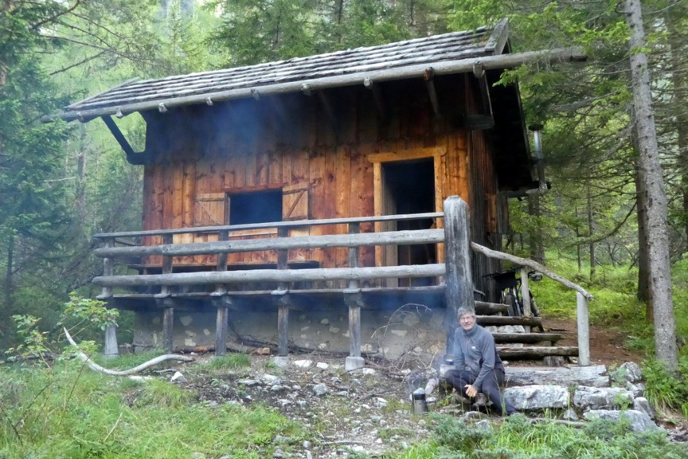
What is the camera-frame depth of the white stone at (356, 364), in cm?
752.3
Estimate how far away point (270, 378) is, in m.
7.02
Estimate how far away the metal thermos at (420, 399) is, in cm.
575.8
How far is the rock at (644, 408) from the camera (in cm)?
563.7
